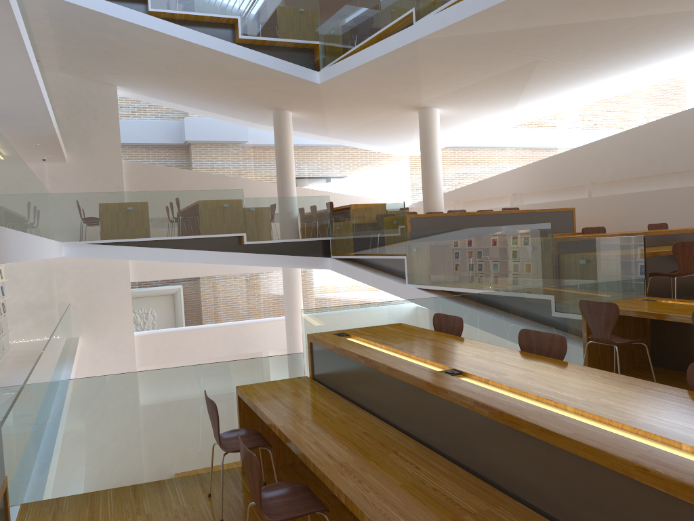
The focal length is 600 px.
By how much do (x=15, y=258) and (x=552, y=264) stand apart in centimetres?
496

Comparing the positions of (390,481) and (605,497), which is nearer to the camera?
(605,497)

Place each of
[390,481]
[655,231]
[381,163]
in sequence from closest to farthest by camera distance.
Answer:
[390,481], [655,231], [381,163]

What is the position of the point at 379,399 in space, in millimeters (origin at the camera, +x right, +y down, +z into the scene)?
(175, 753, 3264)

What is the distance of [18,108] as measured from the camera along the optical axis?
825cm

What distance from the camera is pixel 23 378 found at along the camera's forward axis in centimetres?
923

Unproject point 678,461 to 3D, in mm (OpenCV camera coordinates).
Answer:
(918, 557, 1667)

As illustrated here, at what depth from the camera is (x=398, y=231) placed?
29.6ft

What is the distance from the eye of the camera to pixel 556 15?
7176 millimetres

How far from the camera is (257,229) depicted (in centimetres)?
1060

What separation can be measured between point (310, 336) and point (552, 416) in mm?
2330

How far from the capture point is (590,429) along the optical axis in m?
1.97

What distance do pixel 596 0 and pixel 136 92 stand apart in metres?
10.8

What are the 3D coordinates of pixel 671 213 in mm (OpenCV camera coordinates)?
(4990, -723, 9228)

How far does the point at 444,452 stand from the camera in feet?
8.70

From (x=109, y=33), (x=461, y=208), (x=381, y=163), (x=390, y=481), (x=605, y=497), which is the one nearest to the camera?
(x=605, y=497)

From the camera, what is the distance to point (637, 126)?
9849mm

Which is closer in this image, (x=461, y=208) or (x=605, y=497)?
(x=605, y=497)

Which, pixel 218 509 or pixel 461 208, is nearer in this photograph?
pixel 218 509

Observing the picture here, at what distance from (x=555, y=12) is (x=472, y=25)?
1000 millimetres

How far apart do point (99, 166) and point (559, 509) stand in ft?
44.5

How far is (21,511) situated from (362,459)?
2467 millimetres

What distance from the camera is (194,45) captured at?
405 inches
